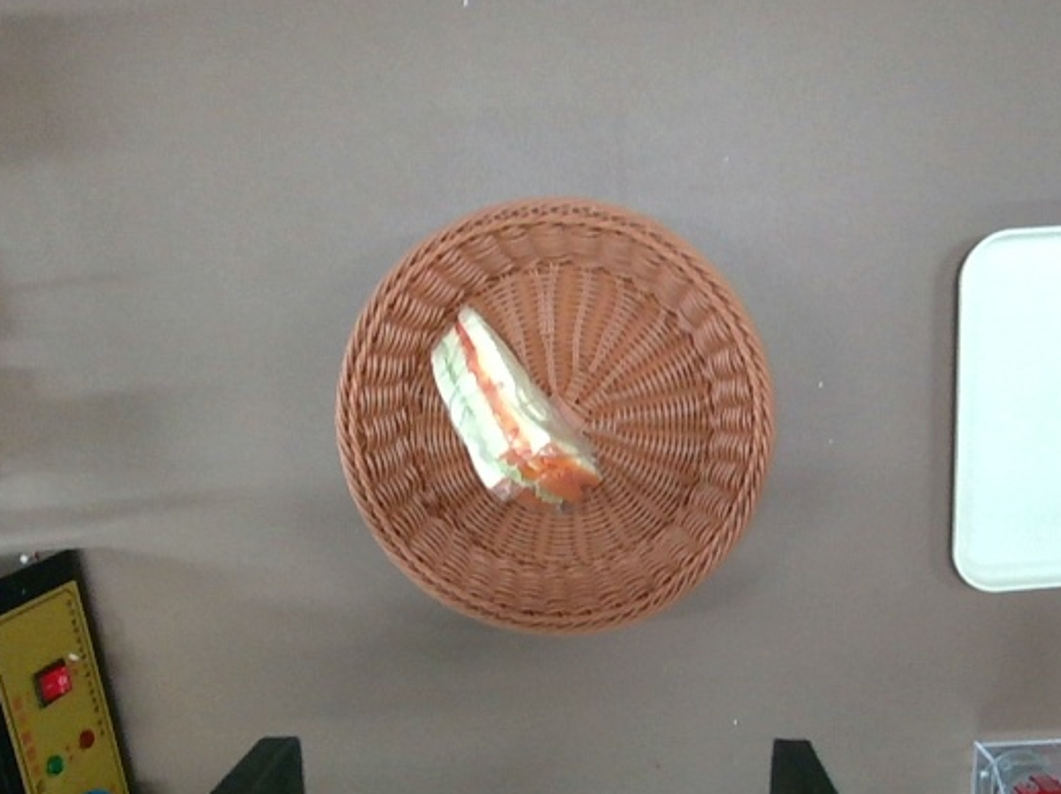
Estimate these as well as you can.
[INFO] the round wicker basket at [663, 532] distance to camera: 58.2 cm
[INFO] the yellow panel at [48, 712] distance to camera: 56.5 cm
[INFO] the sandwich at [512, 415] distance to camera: 48.0 cm
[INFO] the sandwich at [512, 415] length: 14.1 cm
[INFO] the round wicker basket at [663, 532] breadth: 29.2 cm
